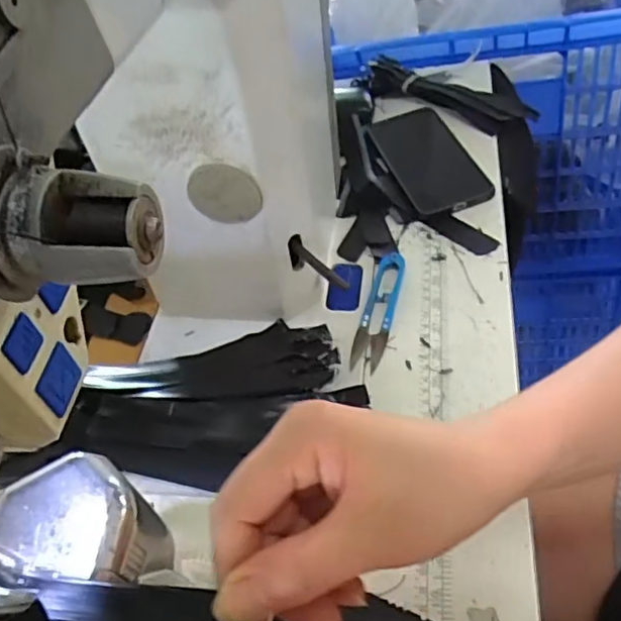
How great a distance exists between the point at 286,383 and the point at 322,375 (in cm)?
2.6

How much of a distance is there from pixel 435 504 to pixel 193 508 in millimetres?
224

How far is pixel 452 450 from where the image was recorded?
218mm

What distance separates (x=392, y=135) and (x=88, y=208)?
53.9cm

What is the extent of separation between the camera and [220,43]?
314 mm

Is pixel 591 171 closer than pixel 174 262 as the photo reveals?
No

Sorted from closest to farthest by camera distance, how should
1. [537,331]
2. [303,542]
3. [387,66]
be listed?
[303,542]
[387,66]
[537,331]

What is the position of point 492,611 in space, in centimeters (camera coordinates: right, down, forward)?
(10.4, 17.2, 33.0)

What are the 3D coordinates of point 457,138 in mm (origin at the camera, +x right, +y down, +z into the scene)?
(150, -174, 596)

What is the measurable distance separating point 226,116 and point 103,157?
8.9cm

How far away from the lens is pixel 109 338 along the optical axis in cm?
50.5

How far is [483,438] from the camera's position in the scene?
0.734ft

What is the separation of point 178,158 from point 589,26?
1.722ft

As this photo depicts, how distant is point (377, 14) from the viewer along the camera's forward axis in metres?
0.81

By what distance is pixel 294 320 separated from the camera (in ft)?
1.60

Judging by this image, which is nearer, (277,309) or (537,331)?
(277,309)

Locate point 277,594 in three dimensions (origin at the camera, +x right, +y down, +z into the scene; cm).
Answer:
(-1.1, 9.2, 19.5)

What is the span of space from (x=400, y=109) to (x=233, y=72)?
385 mm

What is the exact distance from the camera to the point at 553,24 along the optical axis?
651 millimetres

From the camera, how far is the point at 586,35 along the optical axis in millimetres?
658

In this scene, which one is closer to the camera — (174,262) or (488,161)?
(174,262)

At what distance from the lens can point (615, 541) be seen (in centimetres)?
45.0

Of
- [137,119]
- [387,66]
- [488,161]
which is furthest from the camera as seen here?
[387,66]
